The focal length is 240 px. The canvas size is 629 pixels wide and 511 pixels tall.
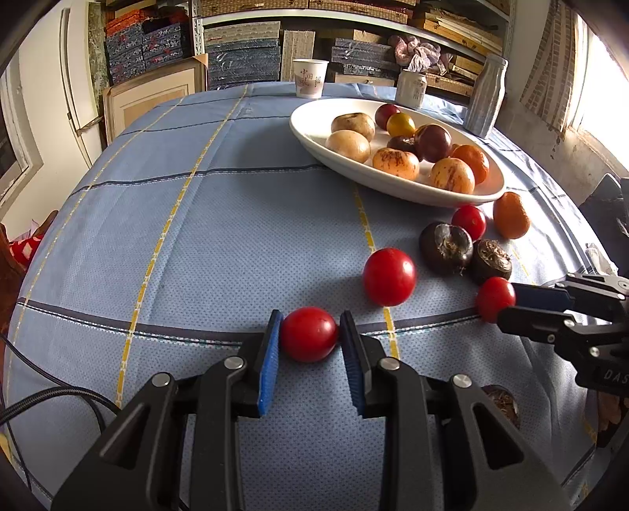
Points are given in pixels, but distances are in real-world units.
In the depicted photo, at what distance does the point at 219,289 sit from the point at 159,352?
0.179 feet

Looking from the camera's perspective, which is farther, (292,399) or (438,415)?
(292,399)

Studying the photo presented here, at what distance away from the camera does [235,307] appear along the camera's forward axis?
133 mm

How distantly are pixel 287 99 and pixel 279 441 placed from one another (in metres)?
0.511

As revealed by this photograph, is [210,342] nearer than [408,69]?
Yes

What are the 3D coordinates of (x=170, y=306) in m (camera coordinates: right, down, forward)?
(-0.087, 0.029, 0.130)

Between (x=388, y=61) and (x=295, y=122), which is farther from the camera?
(x=388, y=61)

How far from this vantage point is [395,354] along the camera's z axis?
0.120 metres

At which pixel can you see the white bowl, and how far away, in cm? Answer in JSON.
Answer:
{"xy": [310, 129], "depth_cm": 24.8}

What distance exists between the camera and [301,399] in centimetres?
10.3

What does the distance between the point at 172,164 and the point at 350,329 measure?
257 mm

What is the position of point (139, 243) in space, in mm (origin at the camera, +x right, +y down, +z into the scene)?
(-137, -12, 157)

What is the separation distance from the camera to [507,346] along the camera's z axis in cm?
11.7

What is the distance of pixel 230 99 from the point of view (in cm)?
39.5

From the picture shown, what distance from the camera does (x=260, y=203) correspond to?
191 mm

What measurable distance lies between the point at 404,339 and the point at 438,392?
6.1 centimetres

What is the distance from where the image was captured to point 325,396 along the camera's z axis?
105mm

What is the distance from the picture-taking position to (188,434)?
0.277ft

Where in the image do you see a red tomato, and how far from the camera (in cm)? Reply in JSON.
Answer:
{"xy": [308, 334], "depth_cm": 10.4}
